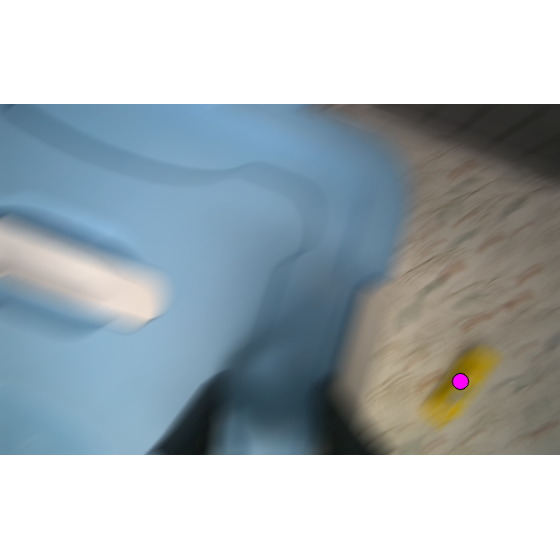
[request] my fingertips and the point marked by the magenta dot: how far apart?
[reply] about 12.1 inches
